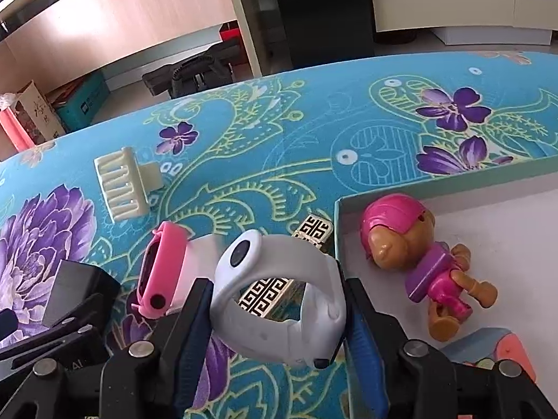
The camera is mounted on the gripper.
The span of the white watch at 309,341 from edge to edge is 4.2 cm.
